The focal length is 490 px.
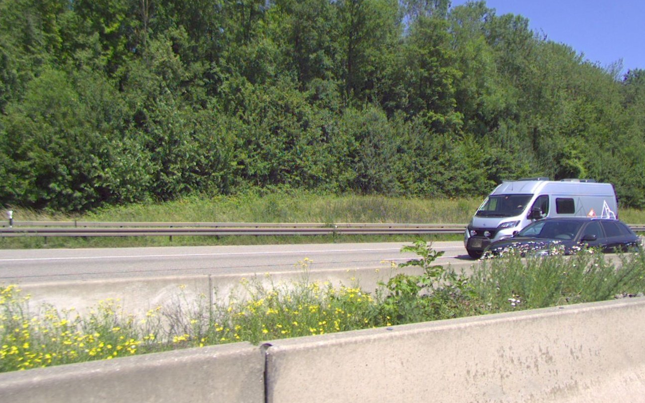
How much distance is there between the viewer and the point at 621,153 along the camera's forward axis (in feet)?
192

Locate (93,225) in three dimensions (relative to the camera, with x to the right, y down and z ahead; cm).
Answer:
(-877, 89, 1840)

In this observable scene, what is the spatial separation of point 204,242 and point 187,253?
4.93 meters

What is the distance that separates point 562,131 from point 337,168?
36691mm

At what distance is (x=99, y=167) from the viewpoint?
23.9 meters

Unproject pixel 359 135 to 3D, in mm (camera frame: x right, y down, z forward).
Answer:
(2630, -4520, 35384)

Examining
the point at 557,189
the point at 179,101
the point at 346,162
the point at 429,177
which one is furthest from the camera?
the point at 429,177

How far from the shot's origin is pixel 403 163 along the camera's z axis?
37.1m

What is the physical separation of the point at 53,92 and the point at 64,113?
76.2 inches

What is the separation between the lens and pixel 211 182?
93.9 ft

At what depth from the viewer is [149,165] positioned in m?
25.5

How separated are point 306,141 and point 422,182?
421 inches

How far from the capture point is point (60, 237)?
17624mm

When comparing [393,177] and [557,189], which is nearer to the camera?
[557,189]

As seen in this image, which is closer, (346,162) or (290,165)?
(290,165)

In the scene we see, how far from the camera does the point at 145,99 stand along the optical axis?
28.3 meters

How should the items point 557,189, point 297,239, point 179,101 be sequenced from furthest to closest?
point 179,101 → point 297,239 → point 557,189

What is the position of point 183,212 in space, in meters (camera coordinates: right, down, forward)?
(-7.02, 0.54, 24.39)

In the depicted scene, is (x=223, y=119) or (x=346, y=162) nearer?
(x=223, y=119)

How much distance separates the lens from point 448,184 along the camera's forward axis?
39343mm

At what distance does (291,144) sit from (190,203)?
30.6 feet

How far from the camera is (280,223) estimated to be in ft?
74.6

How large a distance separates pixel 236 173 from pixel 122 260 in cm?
1766
